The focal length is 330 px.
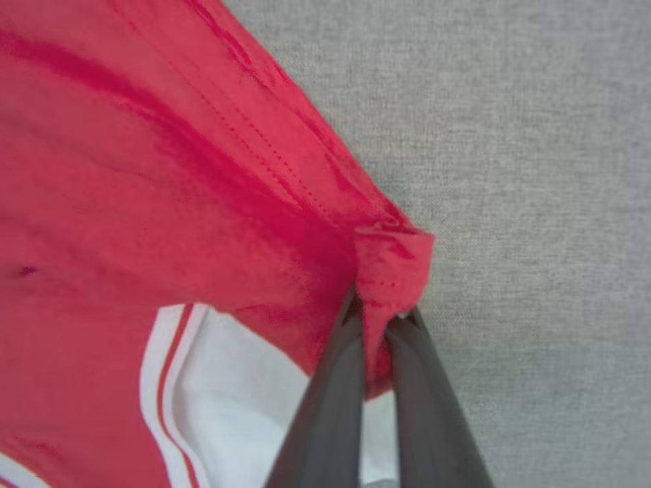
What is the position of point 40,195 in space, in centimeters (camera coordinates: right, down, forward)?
(-9.7, -1.7, 12.2)

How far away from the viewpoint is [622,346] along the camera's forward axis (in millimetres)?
111

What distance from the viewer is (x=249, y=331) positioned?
4.82 inches

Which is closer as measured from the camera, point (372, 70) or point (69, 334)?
point (372, 70)

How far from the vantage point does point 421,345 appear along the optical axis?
6.9 centimetres

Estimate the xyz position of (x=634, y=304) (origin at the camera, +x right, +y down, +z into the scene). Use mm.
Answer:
(112, 22, 107)

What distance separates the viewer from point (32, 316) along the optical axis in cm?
12.9

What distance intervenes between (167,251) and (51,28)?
77mm

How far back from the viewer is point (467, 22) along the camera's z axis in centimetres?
9.6

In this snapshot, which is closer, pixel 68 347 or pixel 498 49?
pixel 498 49

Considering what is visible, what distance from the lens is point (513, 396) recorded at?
0.395ft

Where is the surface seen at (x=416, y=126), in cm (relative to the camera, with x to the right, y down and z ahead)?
(2.9, -3.8, 10.4)

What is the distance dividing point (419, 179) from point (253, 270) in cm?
6.4

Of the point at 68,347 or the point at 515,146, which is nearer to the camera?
the point at 515,146

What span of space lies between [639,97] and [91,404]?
0.716ft

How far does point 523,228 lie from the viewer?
106 millimetres

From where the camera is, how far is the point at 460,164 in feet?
0.342

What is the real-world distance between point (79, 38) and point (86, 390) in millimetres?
120

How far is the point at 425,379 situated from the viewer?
6.2 cm

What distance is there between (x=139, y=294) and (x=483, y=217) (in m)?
0.122

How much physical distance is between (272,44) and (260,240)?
0.204 ft
